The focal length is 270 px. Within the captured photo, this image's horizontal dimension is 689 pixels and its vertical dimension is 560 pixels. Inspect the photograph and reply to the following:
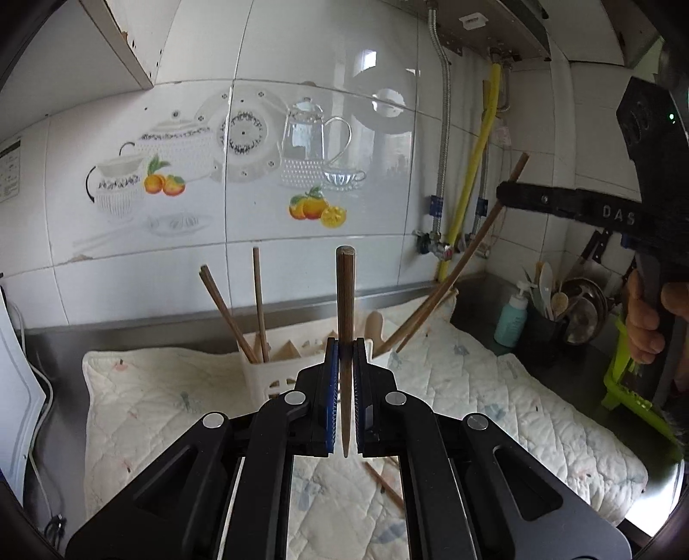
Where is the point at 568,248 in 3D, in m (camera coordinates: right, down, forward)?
(0.693, -0.095, 0.614)

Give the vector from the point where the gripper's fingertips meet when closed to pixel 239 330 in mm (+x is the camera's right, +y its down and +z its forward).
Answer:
(-117, 21, 137)

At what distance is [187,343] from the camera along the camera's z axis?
360 millimetres

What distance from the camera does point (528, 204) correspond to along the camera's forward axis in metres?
0.144

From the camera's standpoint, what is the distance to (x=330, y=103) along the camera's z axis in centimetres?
35.8

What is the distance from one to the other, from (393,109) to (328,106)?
0.129 metres

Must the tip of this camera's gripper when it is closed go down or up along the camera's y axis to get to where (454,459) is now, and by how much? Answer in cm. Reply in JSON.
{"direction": "down", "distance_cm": 1.9}

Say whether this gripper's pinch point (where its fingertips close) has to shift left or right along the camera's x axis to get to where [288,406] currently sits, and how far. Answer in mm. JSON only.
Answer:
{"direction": "left", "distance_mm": 18}

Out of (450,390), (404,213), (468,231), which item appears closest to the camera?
(450,390)

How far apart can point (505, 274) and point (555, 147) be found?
0.371 meters

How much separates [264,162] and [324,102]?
13.7 centimetres

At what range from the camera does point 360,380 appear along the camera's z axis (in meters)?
0.090

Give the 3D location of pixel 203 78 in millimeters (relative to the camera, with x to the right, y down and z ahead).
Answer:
(-206, -286, 255)

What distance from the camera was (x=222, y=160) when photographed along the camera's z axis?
321 millimetres

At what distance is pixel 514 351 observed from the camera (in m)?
0.528

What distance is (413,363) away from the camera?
0.483 meters

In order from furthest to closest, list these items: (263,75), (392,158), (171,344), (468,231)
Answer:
(468,231) > (392,158) > (171,344) > (263,75)

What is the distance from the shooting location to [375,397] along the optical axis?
8.1cm

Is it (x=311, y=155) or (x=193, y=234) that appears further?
(x=311, y=155)

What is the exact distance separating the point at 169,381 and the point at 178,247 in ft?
0.720

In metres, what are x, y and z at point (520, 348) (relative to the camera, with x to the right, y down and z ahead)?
(0.419, 0.169, 0.529)

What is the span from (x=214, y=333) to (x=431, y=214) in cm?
45.2

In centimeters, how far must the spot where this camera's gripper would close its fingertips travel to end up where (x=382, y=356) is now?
22.5

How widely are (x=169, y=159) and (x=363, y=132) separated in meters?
0.311

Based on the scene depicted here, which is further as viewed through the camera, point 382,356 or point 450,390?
point 450,390

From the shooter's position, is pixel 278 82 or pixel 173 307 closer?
pixel 278 82

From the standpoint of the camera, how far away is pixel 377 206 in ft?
1.528
